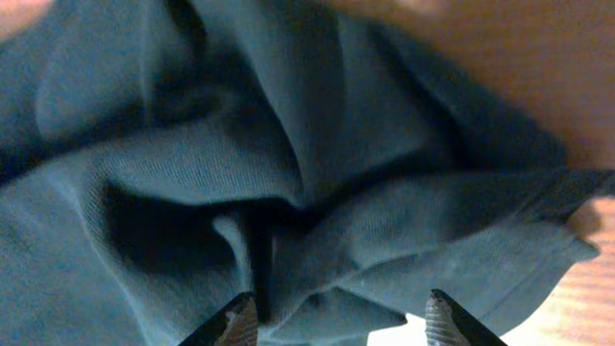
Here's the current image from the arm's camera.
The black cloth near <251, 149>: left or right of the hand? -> The black cloth near <251, 149> lies to the gripper's left.
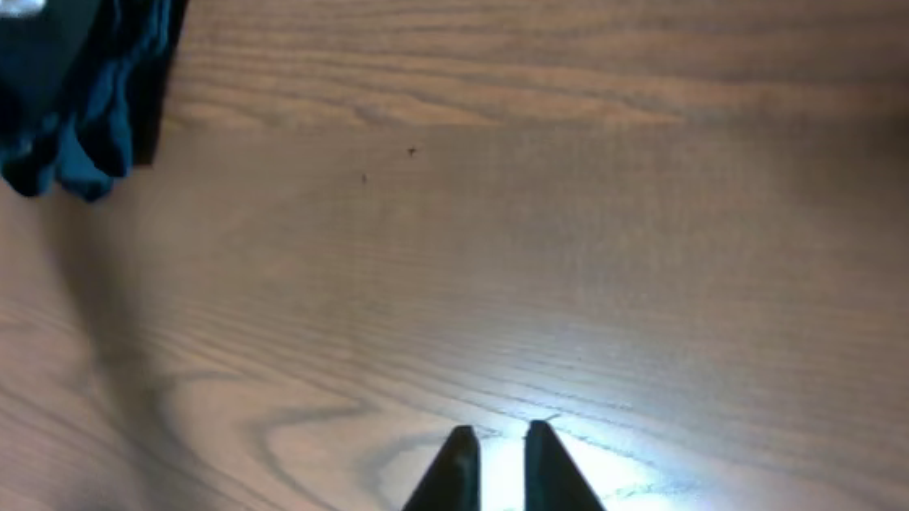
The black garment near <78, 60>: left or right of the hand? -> The black garment near <78, 60> lies to the gripper's left.
